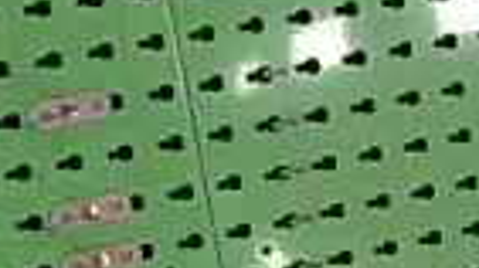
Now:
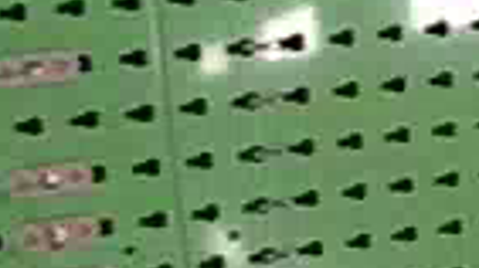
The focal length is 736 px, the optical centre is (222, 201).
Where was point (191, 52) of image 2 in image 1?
[215, 83]
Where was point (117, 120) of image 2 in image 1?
[150, 152]
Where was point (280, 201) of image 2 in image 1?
[308, 216]
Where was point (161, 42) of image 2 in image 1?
[186, 76]
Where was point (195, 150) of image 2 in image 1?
[224, 174]
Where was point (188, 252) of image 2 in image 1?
out of view
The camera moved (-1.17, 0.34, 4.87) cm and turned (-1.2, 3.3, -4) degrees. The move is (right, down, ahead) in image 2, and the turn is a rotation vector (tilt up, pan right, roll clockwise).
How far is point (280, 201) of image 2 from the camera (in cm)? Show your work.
Same point in image 1: (308, 216)
Lens distortion: small
With the camera's turn undone = (308, 216) rotated by (1.2, -3.3, 4) degrees = (265, 205)
Parallax in x = 265 - 280 = -15 px
Pixels from centre = 265 - 222 = 43 px
Depth = (focal length * move right - pixels from centre * move ahead) / parallax = (736 * (-1.17) - 43 * 4.87) / (-15) = (-861.12 - 209.41) / (-15) = -1070.53 / (-15) = 71.4 cm
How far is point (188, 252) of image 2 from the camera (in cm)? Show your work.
Same point in image 1: out of view, so can't triangulate
Depth ~ 68.7 cm
